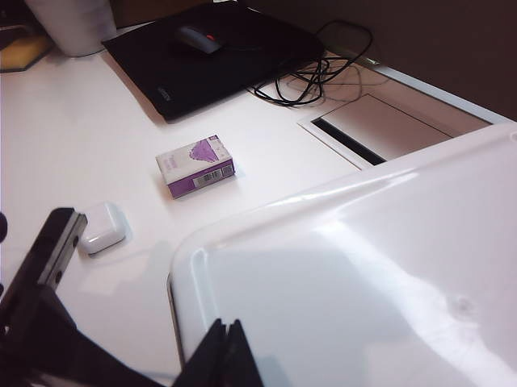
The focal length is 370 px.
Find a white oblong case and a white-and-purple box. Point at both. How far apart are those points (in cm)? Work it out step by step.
White oblong case: at (104, 227), depth ≈ 36.0 cm
White-and-purple box: at (196, 165), depth ≈ 39.6 cm
Offset in the image plane ≈ 10.5 cm
Depth offset = 39.6 - 36.0 = 3.6 cm
Distance = √(offset in the image plane² + depth offset²) = √(10.5² + 3.6²) = 11.1 cm
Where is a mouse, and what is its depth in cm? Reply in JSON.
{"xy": [198, 36], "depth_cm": 60.8}
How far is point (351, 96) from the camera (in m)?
0.494
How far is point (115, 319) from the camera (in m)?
0.310
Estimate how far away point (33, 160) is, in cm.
50.6
